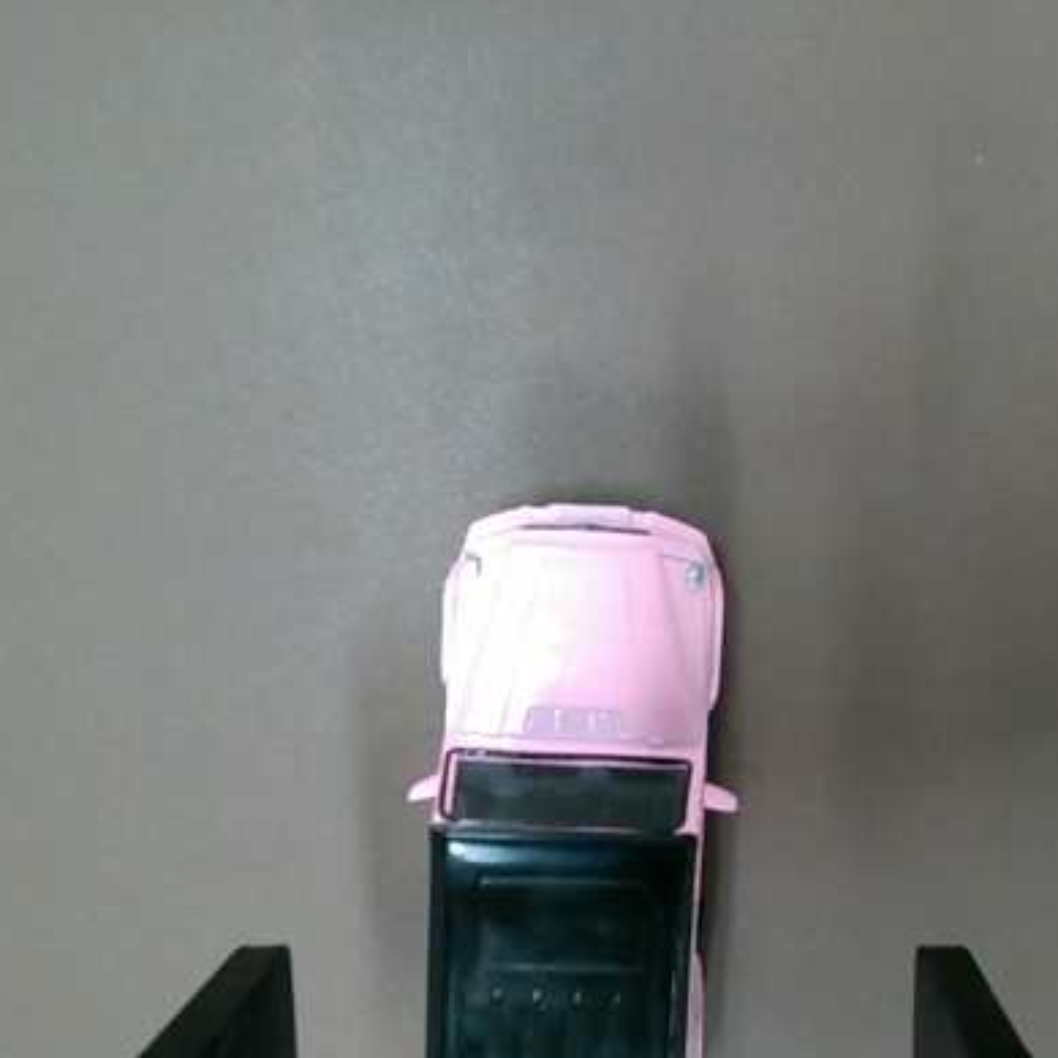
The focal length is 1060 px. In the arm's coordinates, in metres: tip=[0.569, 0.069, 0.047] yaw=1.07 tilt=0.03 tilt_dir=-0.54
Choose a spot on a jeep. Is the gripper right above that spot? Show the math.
Jeep: at (575, 844)
Spot straight below the gripper: (606, 962)
Gap right in the picture ≈ -0.004 m
Gap up in the picture ≈ 0.018 m
Picture right, in the arm's axes = (cos(yaw), sin(yaw)) = (cos(1.07), sin(1.07)) = (0.480, 0.877)
Picture up, in the arm's axes = (-sin(yaw), cos(yaw)) = (-0.877, 0.480)
Move = gap right × picture right + gap up × picture up = -0.004 × (0.480, 0.877) + 0.018 × (-0.877, 0.480) = (-0.018, 0.005) m
Goal = tip + move = (0.569, 0.069) + (-0.018, 0.005) = (0.551, 0.074) m
Distance to move = √((-0.018)² + 0.005²) = 0.019 m
Lined up (within 0.02 m)? 0.019 < 0.02, so yes
